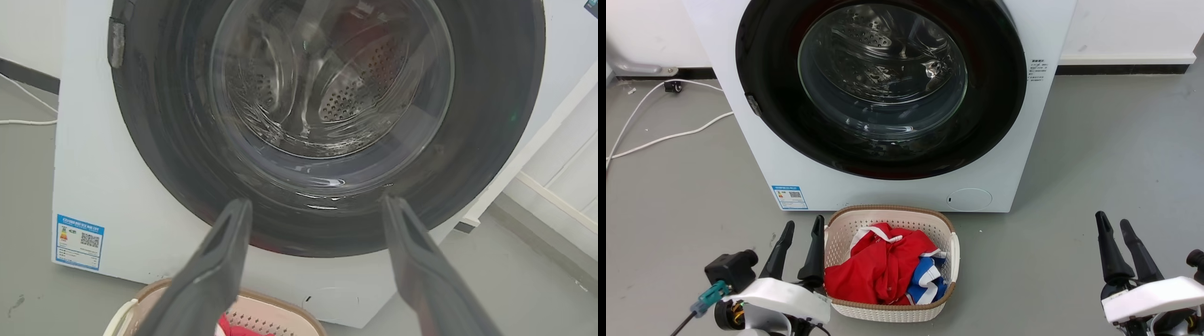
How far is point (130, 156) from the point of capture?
47.5 cm

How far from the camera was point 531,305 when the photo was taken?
109.1cm

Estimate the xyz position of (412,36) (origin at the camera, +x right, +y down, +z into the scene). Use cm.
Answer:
(14.0, -16.3, 40.5)

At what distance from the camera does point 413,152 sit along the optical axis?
47.0 cm

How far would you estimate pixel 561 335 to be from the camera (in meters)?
1.02

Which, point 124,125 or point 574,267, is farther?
point 574,267

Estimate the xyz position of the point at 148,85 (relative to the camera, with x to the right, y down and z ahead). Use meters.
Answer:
(-0.169, -0.093, 0.396)

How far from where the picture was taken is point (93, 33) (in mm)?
392

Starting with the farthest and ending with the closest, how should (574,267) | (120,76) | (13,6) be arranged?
1. (574,267)
2. (13,6)
3. (120,76)

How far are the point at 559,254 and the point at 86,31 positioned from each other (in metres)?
1.93

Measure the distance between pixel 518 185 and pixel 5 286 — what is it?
207.1 cm

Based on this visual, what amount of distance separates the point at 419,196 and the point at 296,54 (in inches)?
10.31

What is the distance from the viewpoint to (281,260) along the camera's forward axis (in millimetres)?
582

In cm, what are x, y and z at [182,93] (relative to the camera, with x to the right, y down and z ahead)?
(-13.8, -8.8, 41.5)

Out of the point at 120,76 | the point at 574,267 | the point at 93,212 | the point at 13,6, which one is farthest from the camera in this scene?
the point at 574,267

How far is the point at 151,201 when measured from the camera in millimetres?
514

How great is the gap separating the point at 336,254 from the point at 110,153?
0.35 metres

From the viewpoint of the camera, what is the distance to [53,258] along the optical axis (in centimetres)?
58.0

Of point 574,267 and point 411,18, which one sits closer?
point 411,18

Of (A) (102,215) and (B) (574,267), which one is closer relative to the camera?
(A) (102,215)

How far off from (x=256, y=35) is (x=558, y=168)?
1832 mm

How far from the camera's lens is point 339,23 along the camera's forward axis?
0.42 meters

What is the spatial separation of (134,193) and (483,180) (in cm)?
49.8
